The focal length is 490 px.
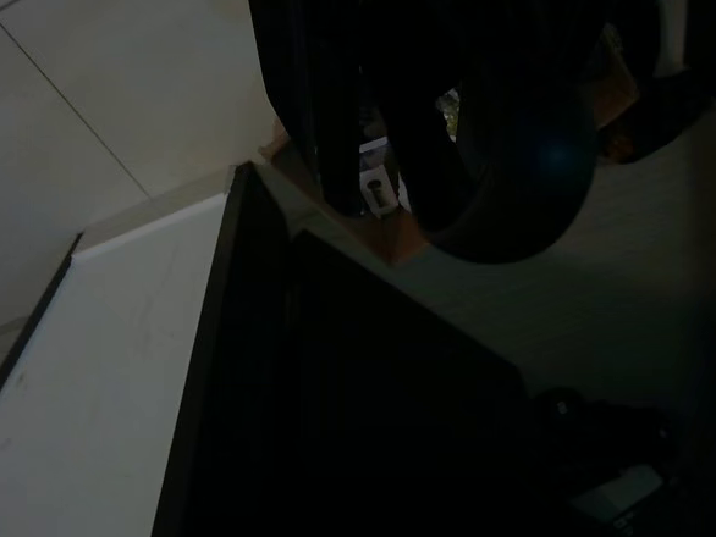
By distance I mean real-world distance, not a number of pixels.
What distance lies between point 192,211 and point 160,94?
183mm

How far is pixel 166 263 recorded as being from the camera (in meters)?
0.715

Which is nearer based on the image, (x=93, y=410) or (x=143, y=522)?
(x=143, y=522)

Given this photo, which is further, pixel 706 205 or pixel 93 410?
pixel 706 205

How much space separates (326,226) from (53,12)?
515 mm

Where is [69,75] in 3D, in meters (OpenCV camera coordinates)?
(-0.425, -0.285, 0.715)

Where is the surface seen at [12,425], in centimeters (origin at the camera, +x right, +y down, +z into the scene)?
(-42.1, 19.2, 59.2)

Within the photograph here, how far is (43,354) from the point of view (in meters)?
0.678

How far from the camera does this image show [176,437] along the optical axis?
17.83 inches

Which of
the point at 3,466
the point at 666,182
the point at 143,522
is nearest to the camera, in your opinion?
the point at 143,522

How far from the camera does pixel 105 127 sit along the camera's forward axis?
2.532 feet

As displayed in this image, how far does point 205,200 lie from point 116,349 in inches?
11.04

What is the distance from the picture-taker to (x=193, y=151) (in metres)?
0.811

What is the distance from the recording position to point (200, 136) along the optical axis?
2.607 ft

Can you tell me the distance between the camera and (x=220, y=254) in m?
0.656

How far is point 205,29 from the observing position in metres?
0.687

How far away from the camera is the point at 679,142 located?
33.89 inches

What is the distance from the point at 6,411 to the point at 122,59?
50.7 cm

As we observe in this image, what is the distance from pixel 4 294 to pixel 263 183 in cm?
58.1

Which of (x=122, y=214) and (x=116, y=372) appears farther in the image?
(x=122, y=214)

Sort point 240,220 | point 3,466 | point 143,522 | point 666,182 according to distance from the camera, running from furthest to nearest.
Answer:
point 666,182
point 240,220
point 3,466
point 143,522

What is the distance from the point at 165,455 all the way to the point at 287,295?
355mm

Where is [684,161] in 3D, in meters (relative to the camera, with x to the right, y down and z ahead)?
(0.600, -0.196, 0.884)
